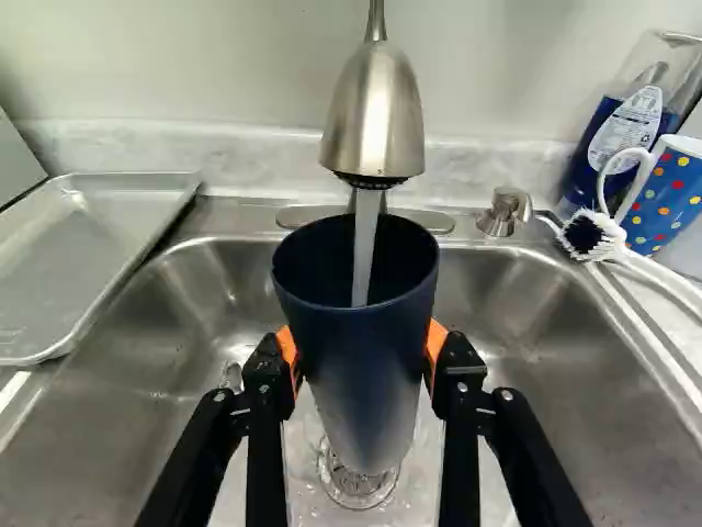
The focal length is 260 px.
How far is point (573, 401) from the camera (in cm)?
32.3
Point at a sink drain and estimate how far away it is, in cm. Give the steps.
Position in the image: (357, 491)
Edges: (317, 464), (390, 494)
Apparent size = √((390 − 317)² + (494 − 464)²) = 79 px
Real size ≈ 10.3 cm
Depth = focal length × real size / apparent size = 260 × 10.3 / 79 = 33.9 cm
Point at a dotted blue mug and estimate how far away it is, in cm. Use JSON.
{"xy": [661, 203], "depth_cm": 29.9}
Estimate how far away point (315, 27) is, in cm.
31.7
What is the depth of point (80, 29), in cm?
30.2
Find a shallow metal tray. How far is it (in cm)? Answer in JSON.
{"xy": [81, 231], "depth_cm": 33.8}
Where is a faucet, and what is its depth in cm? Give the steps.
Position in the image: (510, 219)
Edges: (494, 235), (520, 190)
Apparent size = √((520 − 494)² + (235 − 190)²) = 52 px
Real size ≈ 6.8 cm
Depth = focal length × real size / apparent size = 260 × 6.8 / 52 = 34.0 cm
